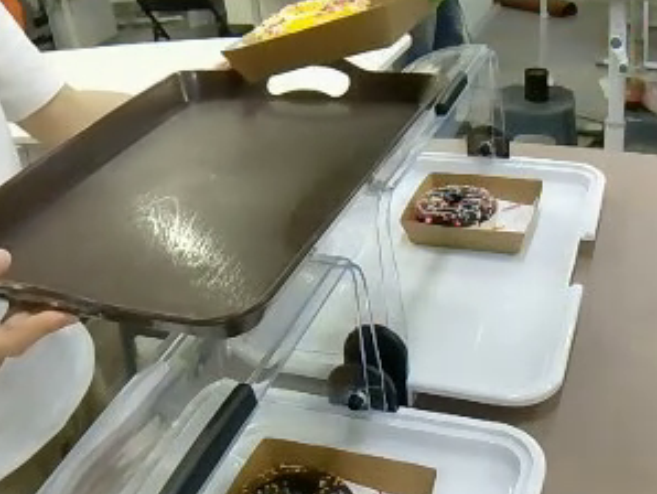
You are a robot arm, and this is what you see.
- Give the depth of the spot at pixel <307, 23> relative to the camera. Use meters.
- 0.587 metres.
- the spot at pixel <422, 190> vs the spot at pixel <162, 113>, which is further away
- The spot at pixel <422, 190>.
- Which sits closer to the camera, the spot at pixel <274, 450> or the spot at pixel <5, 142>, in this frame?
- The spot at pixel <274, 450>.
